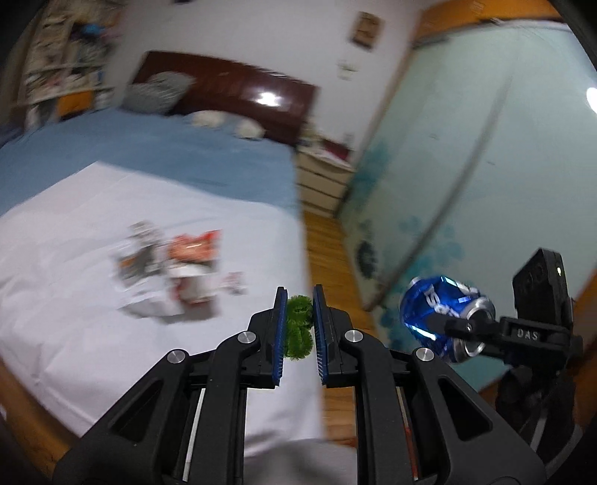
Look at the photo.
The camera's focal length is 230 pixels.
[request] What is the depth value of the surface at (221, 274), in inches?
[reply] 15.8 in
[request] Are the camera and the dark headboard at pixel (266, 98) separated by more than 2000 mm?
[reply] no
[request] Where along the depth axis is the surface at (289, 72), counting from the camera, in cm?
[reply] 153.5 cm
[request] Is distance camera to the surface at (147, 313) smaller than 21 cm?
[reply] no
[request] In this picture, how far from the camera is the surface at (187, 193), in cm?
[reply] 61.6 cm
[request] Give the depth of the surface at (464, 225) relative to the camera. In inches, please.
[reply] 29.9 in
